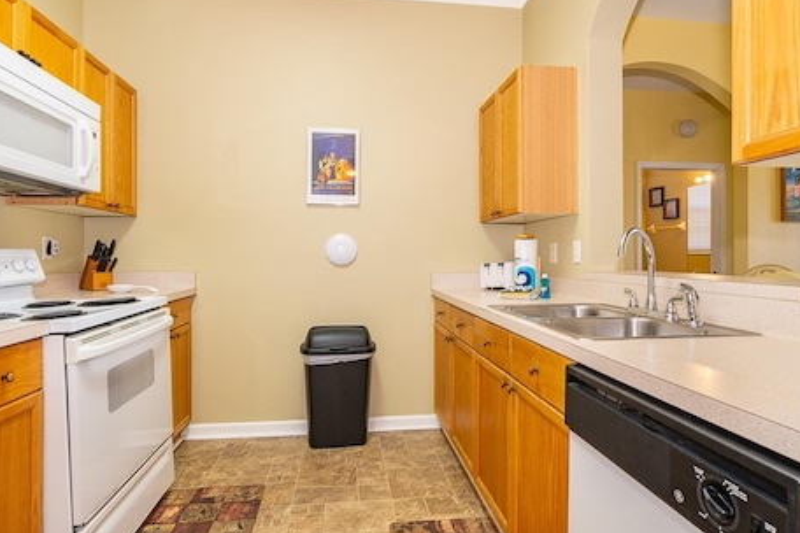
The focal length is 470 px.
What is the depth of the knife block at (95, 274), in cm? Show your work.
Edges: (79, 279), (113, 279)
True size ≈ 19.6 cm
Apparent size = 113 - 79 = 34 px
Depth = focal length * true size / apparent size = 470 * 19.6 / 34 = 270.9 cm
